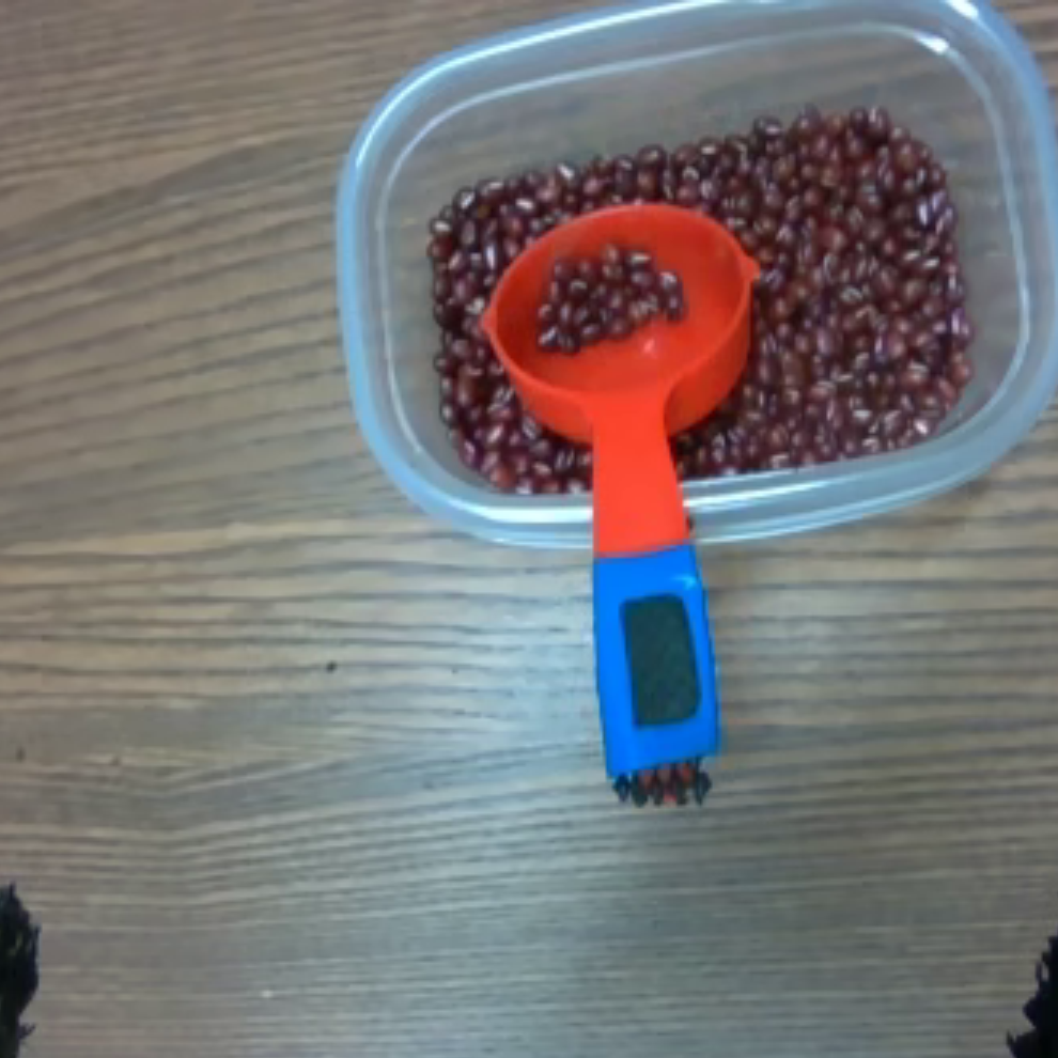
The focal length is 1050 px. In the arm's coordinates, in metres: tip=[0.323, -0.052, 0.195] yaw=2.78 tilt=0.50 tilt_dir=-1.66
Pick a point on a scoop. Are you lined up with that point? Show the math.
Scoop: pixel (652, 687)
Where the gripper would land: (625, 784)
Gap right in the image ≈ 0.005 m
Gap up in the image ≈ 0.018 m
Image right, in the arm's axes = (cos(yaw), sin(yaw)) = (cos(2.78), sin(2.78)) = (-0.935, 0.354)
Image up, in the arm's axes = (-sin(yaw), cos(yaw)) = (-0.354, -0.935)
Move = gap right × image right + gap up × image up = 0.005 × (-0.935, 0.354) + 0.018 × (-0.354, -0.935) = (-0.011, -0.015) m
Goal = tip + move = (0.323, -0.052) + (-0.011, -0.015) = (0.312, -0.067) m
Distance to move = √((-0.011)² + (-0.015)²) = 0.019 m
Lined up (within 0.02 m)? 0.019 < 0.02, so yes
